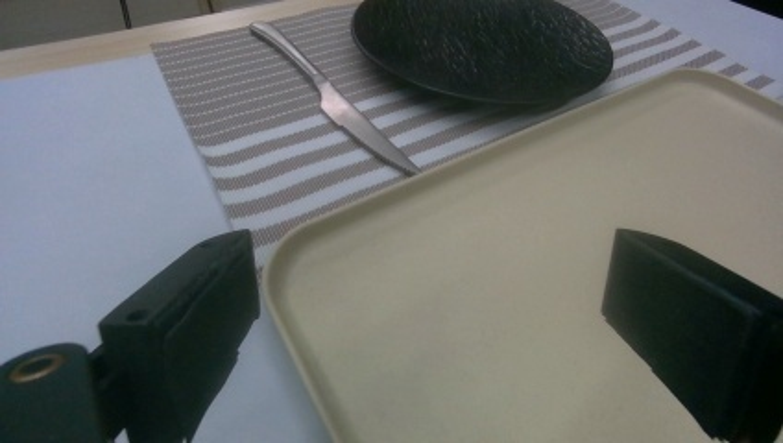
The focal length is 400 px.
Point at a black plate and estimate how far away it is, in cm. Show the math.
Position in the image: (499, 50)
Endpoints: (364, 52), (612, 52)
Apparent size = 612 − 364 = 248 px
True size ≈ 19.4 cm
Depth = focal length × true size / apparent size = 400 × 19.4 / 248 = 31.3 cm
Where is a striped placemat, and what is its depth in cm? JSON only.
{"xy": [289, 167], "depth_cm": 24.1}
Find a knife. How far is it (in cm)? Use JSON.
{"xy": [338, 107], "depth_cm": 27.8}
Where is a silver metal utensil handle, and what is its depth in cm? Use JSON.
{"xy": [265, 32], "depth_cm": 34.2}
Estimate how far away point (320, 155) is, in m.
0.25
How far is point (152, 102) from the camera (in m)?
0.28
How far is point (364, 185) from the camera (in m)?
0.23
